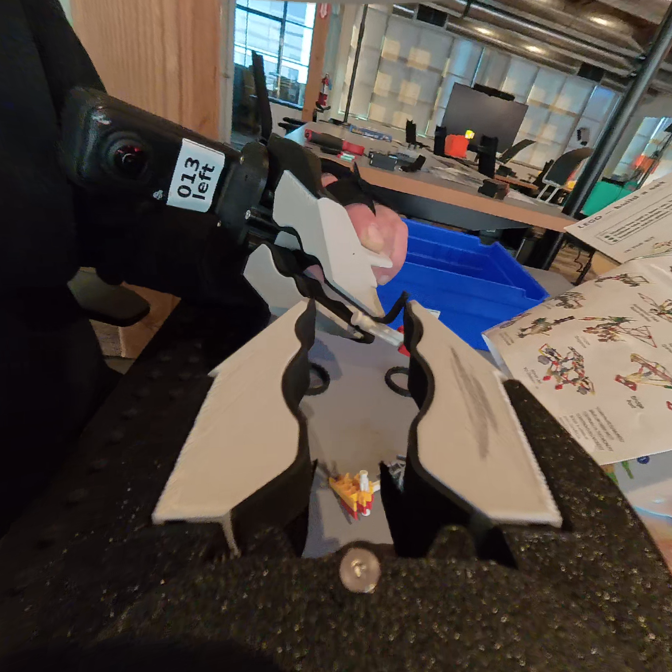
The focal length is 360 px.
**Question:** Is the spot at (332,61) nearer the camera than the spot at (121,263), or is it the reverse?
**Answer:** spot at (121,263)

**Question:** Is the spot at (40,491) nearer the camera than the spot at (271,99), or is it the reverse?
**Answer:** spot at (40,491)

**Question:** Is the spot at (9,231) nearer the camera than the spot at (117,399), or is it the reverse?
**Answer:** spot at (9,231)

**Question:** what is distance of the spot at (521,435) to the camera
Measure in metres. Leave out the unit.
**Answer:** 0.074

